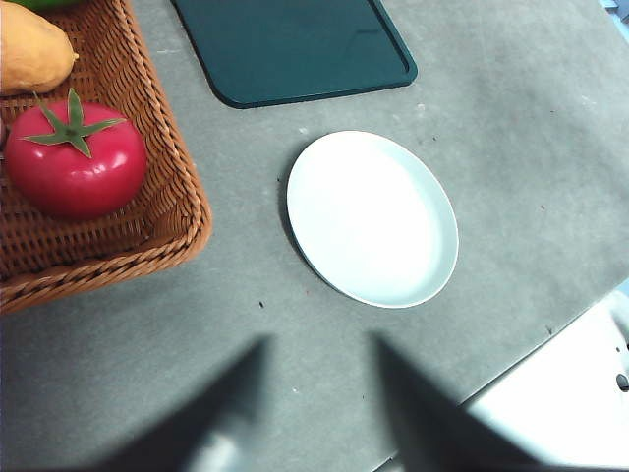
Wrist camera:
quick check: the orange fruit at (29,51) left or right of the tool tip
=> Left.
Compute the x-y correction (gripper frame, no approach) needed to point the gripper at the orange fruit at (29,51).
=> Left: 0.201 m, up: 0.083 m.
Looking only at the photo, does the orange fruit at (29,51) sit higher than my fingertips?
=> Yes.
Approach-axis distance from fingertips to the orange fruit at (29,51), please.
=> About 0.225 m.
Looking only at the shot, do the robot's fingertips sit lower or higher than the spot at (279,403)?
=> Higher.
